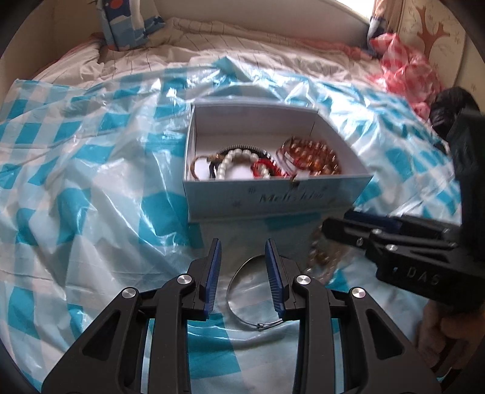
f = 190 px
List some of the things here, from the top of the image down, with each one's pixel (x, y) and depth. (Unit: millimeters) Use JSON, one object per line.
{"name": "white box", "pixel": [215, 124], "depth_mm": 234}
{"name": "black bracelet", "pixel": [262, 154], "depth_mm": 207}
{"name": "white pearl bracelet", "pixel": [240, 155], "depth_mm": 205}
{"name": "red bracelet", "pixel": [316, 157], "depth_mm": 214}
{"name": "red bracelet", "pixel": [265, 168], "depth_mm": 190}
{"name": "silver bangle bracelet", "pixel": [259, 326], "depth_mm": 110}

